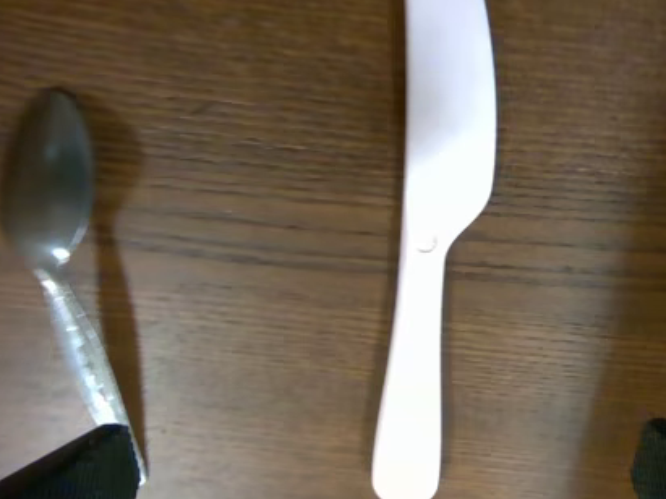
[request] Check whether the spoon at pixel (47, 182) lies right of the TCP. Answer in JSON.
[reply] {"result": false}
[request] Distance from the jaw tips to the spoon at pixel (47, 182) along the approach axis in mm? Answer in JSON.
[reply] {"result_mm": 57}
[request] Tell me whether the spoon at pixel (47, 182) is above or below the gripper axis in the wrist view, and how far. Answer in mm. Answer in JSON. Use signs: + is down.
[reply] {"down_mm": -33}
